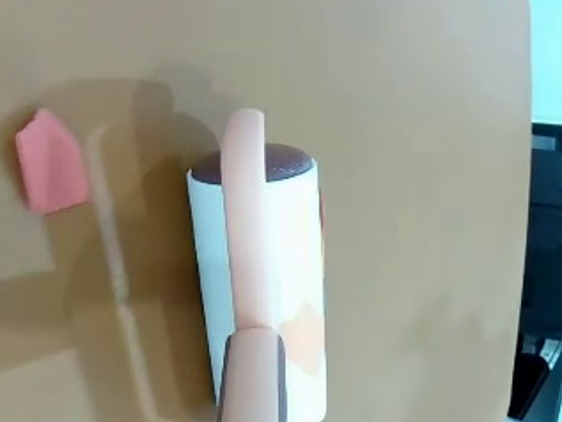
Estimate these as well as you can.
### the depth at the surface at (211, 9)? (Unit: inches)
Around 8.5 in.

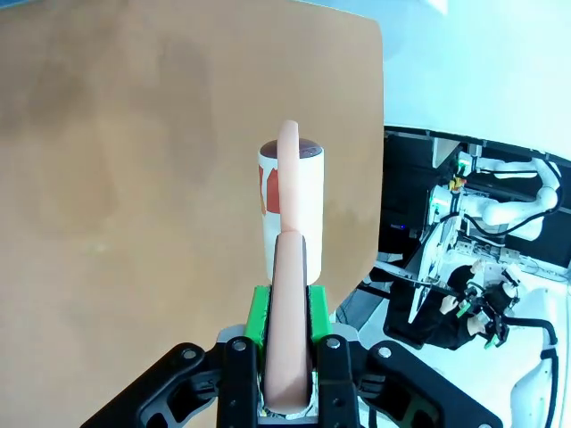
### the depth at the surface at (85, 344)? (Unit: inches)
Around 9.8 in.

